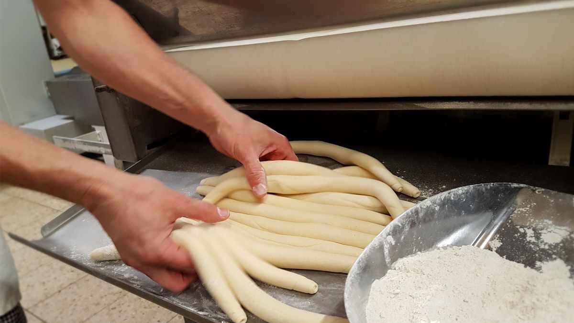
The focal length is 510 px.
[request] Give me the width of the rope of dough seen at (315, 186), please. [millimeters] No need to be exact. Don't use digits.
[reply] Twenty-one millimetres.
